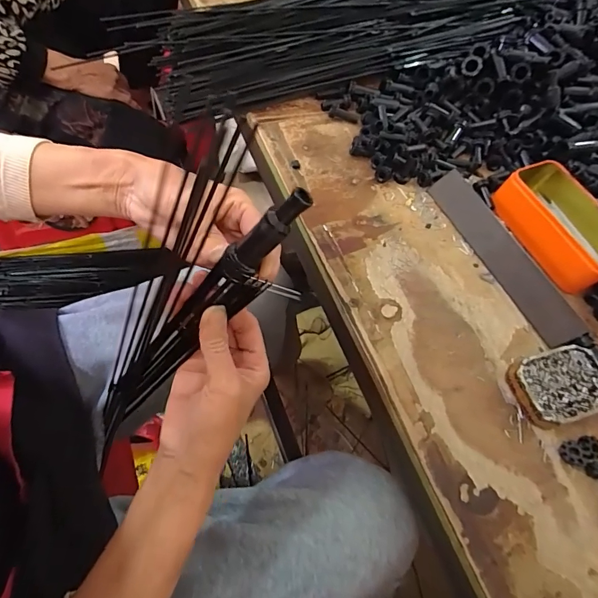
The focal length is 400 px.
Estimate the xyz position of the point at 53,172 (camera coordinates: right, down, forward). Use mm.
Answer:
(-204, -105, 317)

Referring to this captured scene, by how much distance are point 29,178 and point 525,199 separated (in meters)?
0.496

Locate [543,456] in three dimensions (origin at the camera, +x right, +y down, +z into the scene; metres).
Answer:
(0.210, 0.135, 0.369)

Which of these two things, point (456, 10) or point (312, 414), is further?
point (312, 414)

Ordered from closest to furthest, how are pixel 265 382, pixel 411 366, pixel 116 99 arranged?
1. pixel 265 382
2. pixel 411 366
3. pixel 116 99

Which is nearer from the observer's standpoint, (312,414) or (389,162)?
(389,162)

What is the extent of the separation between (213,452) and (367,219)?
0.968 ft

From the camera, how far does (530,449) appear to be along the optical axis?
0.370 metres

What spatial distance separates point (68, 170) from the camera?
317 mm

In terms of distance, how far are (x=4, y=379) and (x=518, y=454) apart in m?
0.474

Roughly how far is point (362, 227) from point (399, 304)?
3.84 inches

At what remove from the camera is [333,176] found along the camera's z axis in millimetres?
474

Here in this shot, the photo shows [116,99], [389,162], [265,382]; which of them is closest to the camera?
[265,382]

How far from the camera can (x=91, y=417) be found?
416mm

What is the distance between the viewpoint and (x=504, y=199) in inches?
19.02

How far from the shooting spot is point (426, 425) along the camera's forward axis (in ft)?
1.183

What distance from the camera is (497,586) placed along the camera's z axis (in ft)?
1.031

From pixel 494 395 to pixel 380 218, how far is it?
21.2 centimetres

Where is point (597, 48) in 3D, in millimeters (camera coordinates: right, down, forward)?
(398, -336, 558)

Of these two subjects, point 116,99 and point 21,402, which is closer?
point 21,402

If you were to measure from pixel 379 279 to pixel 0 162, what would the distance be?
0.357 m

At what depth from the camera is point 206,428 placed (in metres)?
0.274

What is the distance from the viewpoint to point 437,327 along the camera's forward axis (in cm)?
41.2
